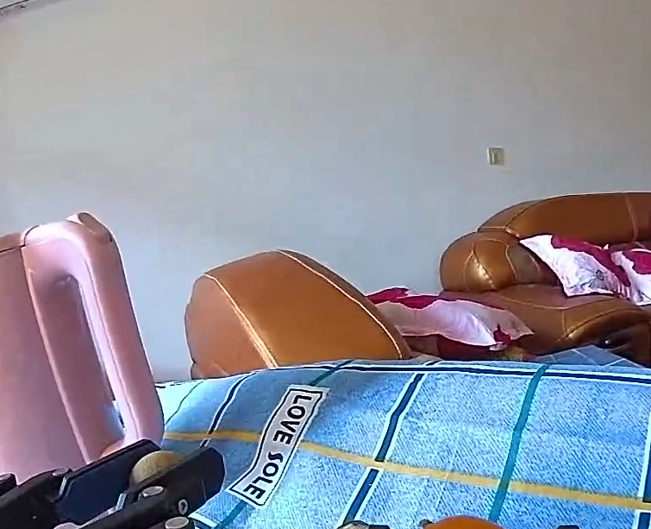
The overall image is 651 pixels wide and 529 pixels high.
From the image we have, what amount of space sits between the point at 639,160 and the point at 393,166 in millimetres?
1715

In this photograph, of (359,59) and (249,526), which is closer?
(249,526)

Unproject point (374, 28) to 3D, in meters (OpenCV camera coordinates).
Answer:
(0.165, -1.172, 2.432)

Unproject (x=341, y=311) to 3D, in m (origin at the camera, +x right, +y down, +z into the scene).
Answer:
(0.035, 0.099, 1.126)

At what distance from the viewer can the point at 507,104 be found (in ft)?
8.73

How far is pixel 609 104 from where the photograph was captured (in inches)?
113.02

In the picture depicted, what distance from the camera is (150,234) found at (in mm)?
2183

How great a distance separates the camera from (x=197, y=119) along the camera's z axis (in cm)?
221.8

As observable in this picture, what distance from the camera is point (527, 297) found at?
2.02 m

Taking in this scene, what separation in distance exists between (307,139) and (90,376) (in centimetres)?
212.5

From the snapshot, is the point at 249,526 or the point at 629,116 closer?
the point at 249,526

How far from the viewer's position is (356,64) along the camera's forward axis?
2.42m

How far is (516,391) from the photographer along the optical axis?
0.960 feet

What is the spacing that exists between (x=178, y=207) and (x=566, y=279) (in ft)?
5.38

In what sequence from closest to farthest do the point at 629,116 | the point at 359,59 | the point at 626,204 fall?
the point at 359,59 < the point at 626,204 < the point at 629,116

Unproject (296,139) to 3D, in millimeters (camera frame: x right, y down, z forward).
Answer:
(-150, -563, 2348)

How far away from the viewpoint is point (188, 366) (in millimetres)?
2240

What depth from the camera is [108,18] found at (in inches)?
81.55

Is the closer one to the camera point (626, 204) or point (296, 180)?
point (296, 180)

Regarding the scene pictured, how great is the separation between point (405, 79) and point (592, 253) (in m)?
1.22

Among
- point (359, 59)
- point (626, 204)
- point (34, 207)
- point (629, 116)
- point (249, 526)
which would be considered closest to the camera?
point (249, 526)

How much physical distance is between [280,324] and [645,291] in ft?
5.64

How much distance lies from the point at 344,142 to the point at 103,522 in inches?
93.47
